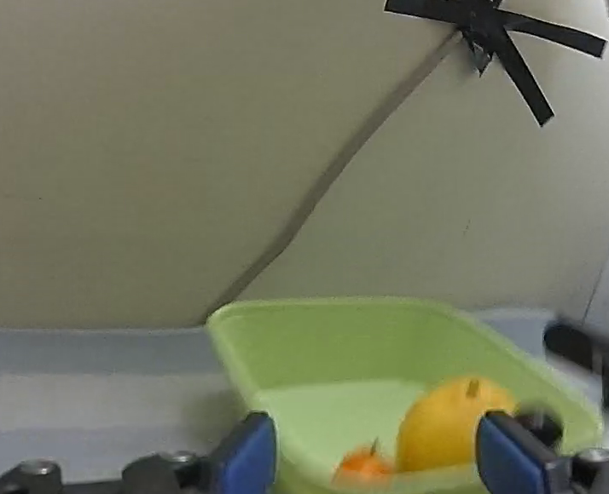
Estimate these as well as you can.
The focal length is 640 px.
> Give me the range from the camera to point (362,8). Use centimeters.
42.4 cm.
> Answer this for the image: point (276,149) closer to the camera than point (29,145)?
no
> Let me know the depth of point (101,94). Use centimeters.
Looks like 37.8 cm.
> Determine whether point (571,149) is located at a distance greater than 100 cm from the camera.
no
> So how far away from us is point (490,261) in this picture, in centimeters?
56.3 cm.
